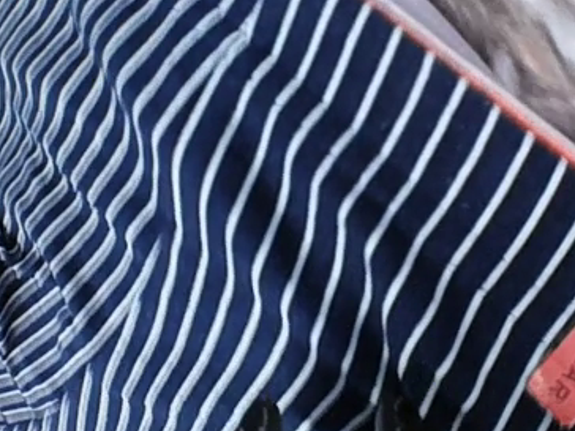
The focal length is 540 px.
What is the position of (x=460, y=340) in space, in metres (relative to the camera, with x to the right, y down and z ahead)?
(0.028, 0.021, 0.084)

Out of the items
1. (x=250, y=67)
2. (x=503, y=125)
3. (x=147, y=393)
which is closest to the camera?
(x=503, y=125)

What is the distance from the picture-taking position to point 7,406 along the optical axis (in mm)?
169

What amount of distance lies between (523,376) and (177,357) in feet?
0.247

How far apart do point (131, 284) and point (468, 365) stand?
7.7 cm

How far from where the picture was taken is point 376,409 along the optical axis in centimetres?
9.3

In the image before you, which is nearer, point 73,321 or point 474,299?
point 474,299

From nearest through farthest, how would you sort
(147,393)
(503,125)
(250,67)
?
(503,125), (250,67), (147,393)

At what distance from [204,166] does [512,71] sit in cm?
5.9

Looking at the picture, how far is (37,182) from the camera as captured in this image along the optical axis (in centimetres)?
13.4

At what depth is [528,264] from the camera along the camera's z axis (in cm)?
7.7

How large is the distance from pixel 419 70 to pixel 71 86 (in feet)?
0.272

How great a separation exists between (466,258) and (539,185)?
0.053 feet

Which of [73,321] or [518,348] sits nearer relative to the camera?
[518,348]

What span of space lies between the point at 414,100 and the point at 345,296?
36mm

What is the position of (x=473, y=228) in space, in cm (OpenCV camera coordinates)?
(2.9, 0.2, 8.0)

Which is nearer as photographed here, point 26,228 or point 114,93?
point 114,93

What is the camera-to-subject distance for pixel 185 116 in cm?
10.4

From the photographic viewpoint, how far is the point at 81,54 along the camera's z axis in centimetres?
11.6

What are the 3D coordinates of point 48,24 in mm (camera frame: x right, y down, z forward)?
(-61, -47, 121)

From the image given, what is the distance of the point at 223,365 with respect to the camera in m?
0.113

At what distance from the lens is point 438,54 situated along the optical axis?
78 millimetres

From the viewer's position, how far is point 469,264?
0.081 meters
